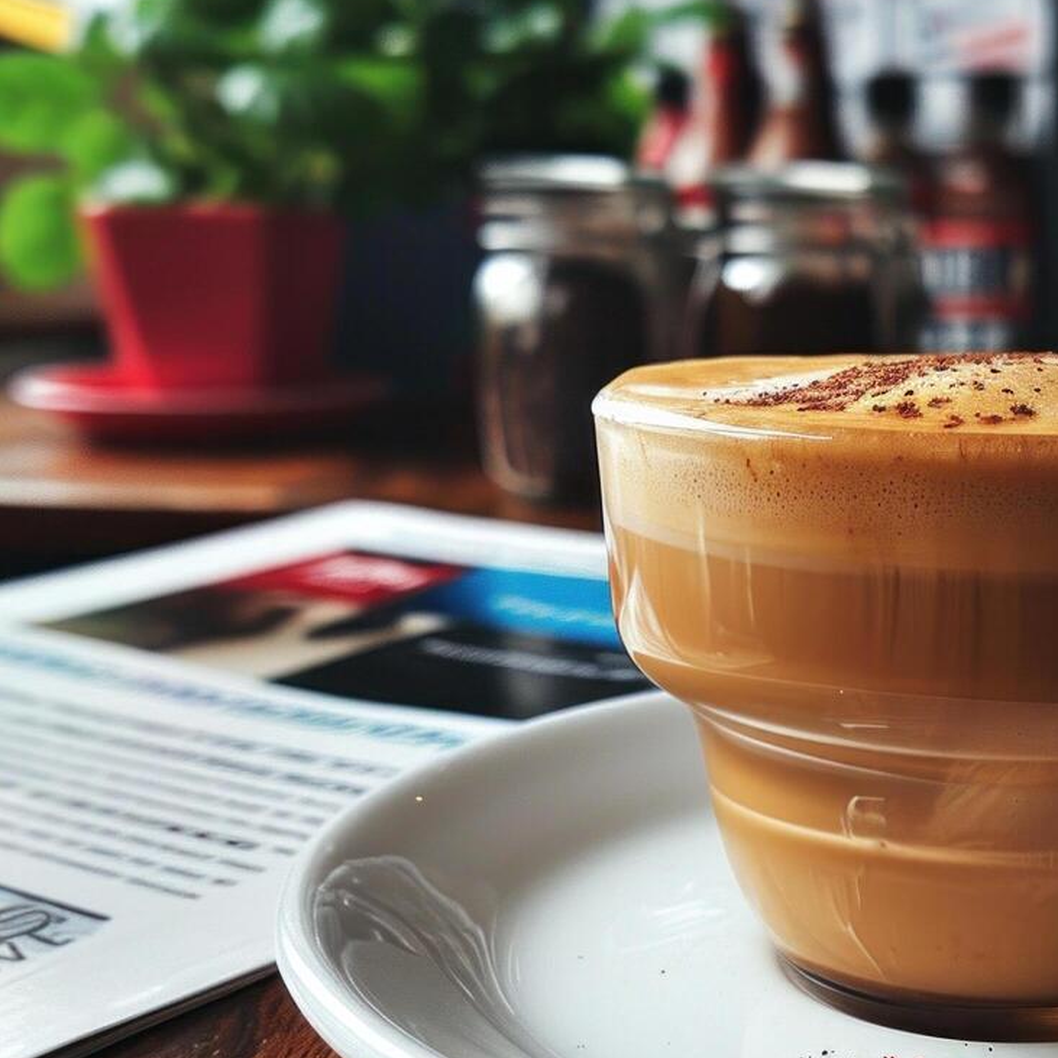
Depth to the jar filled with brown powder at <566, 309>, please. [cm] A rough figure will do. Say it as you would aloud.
Fifty-six centimetres.
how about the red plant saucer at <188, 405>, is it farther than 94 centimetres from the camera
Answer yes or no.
No.
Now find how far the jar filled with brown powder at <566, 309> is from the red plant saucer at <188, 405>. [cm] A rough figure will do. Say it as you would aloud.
Thirteen centimetres.
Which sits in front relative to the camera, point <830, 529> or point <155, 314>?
Point <830, 529>.
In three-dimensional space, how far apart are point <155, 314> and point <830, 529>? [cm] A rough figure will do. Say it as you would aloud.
Forty centimetres.
